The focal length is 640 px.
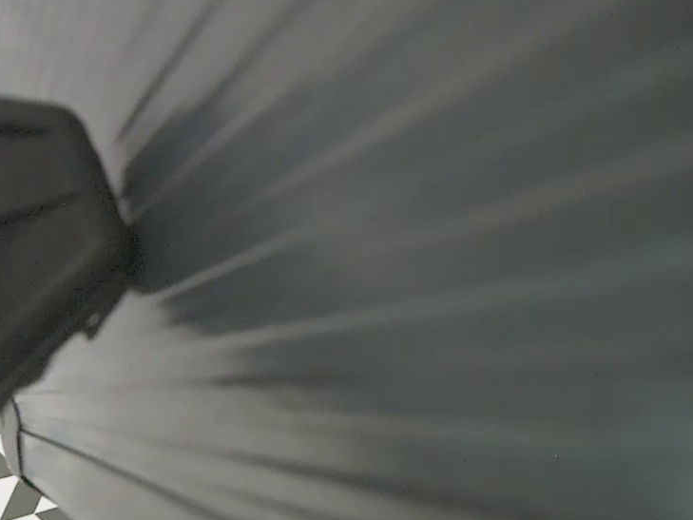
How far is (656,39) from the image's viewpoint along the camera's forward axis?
0.037 metres

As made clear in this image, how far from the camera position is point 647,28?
0.037 metres

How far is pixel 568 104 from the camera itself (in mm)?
41

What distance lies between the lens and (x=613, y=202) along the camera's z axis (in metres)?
0.040

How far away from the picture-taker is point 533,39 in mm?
42

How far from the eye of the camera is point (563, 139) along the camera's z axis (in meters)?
0.042

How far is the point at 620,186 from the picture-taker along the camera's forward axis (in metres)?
0.040

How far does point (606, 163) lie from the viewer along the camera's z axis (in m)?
0.040
